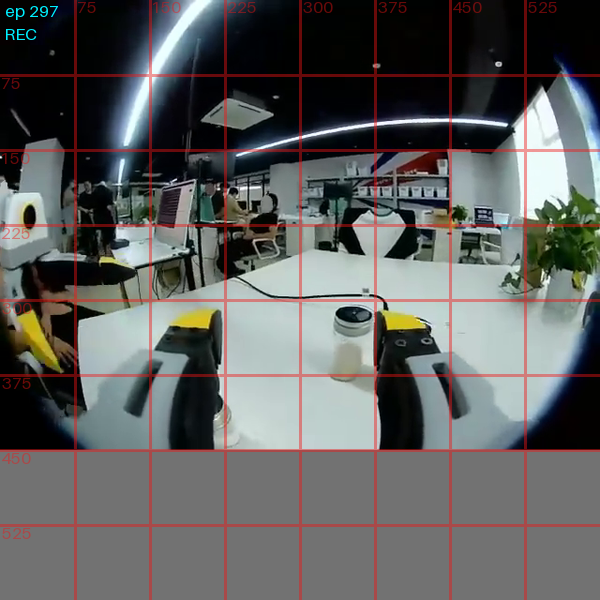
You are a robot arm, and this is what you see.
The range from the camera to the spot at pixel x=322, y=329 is 38.7 cm.
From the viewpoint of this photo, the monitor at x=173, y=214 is 64.9 cm away.
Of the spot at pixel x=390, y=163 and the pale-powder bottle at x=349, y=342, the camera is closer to the pale-powder bottle at x=349, y=342.
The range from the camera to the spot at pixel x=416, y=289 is 54.3 cm.
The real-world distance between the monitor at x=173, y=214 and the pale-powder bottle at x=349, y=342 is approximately 71.4 cm.
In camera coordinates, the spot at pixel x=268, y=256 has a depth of 215.5 cm.
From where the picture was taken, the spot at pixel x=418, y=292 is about 52.0 cm away.
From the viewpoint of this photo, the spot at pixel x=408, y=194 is 420.3 cm away.
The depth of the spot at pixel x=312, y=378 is 24.4 cm.
